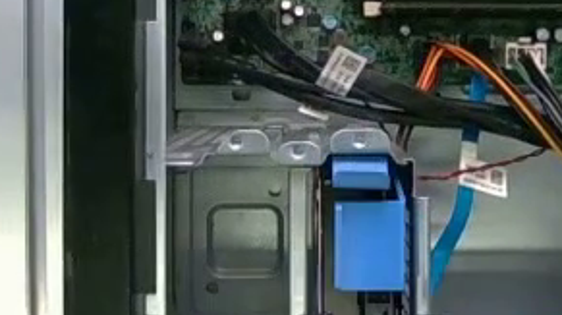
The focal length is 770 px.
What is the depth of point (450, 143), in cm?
37.8
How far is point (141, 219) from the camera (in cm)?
21.4
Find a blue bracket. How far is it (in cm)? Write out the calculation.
Pixel: (371, 227)
Edge pixels: (367, 156), (372, 291)
Span in the image = sqrt((372 - 367)^2 + (291 - 156)^2) = 135 px
Physical span: about 4.0 cm
Depth = focal length * physical span / span in the image = 770 * 4.0 / 135 = 22.8 cm
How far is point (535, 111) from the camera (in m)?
0.317
